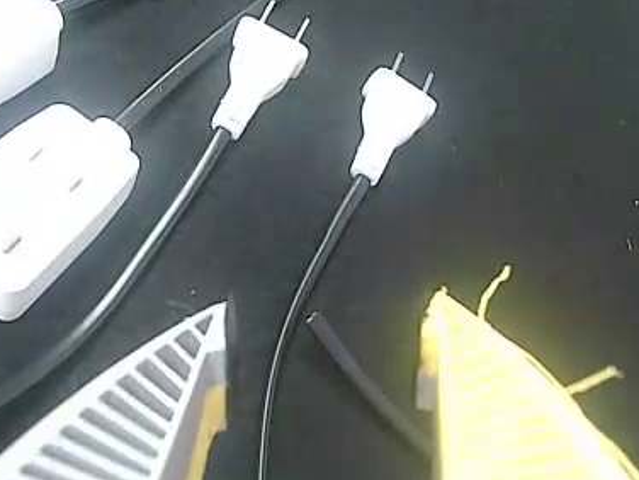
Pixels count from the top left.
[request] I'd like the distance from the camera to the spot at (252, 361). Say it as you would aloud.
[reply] Twenty centimetres
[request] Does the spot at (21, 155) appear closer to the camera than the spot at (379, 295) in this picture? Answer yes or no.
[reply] Yes
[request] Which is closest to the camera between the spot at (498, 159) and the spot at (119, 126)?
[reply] The spot at (119, 126)
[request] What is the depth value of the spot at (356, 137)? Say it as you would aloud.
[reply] Twenty-four centimetres
